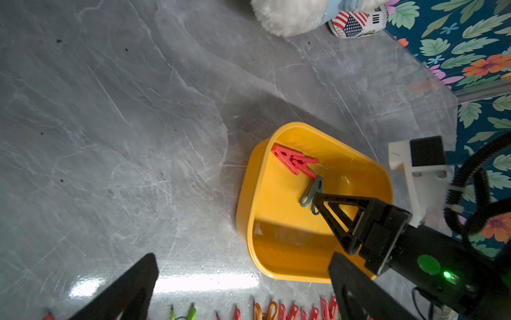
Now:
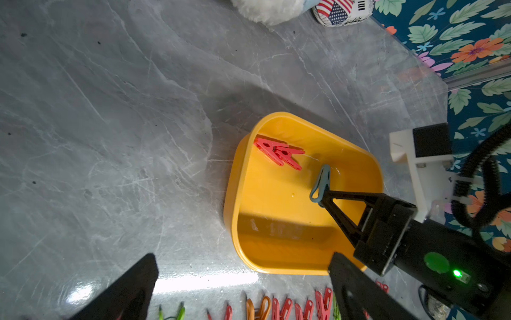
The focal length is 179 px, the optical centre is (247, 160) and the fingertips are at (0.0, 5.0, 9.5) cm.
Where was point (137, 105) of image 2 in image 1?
[159, 109]
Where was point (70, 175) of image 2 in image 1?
[94, 175]
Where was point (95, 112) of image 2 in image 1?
[120, 115]
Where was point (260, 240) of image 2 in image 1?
[270, 246]
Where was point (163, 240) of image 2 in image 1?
[178, 241]
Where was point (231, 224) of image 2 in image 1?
[246, 229]
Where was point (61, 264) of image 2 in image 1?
[82, 260]
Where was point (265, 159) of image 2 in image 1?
[280, 167]
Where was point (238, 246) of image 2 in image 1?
[252, 251]
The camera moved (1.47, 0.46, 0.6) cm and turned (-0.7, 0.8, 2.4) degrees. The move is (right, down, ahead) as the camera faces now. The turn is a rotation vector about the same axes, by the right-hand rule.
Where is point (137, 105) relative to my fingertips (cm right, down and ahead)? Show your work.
Match in image 1: (159, 109)
Lens distortion: small
Corrected for the turn = (159, 109) rotated by (0.7, -0.8, -2.4) degrees = (153, 110)
Parallax in x = 153 - 137 = 16 px
Pixels from centre = 153 - 247 = -94 px
Depth = (focal length · move right - pixels from centre · move ahead) / parallax = (179 · 1.47 - (-94) · 0.6) / 16 = (263.13 - (-56.4)) / 16 = 319.53 / 16 = 20.0 cm
Right of the camera ≈ -12.3 cm
Down from the camera ≈ -5.8 cm
Offset = (right, down, depth) - fingertips = (-12.3, -5.8, 20.0) - (0.0, 5.0, 9.5) = (-12.3, -10.8, 10.5) cm
Between the fingers? no
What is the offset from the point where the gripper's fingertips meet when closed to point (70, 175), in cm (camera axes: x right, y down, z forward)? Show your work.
Match in image 1: (94, 175)
Lens distortion: small
Corrected for the turn = (94, 175) rotated by (0.7, -0.8, -2.4) degrees = (91, 179)
Parallax in x = 91 - 70 = 21 px
Pixels from centre = 91 - 247 = -156 px
Depth = (focal length · move right - pixels from centre · move ahead) / parallax = (179 · 1.47 - (-156) · 0.6) / 21 = (263.13 - (-93.6)) / 21 = 356.73 / 21 = 17.0 cm
Right of the camera = (x - centre x) · depth / focal length = (70 - 247) · 17.0 / 179 = -16.8 cm
Down from the camera = (y - centre y) · depth / focal length = (175 - 160) · 17.0 / 179 = 1.4 cm
Offset = (right, down, depth) - fingertips = (-16.8, 1.4, 17.0) - (0.0, 5.0, 9.5) = (-16.8, -3.6, 7.5) cm
Between the fingers? no
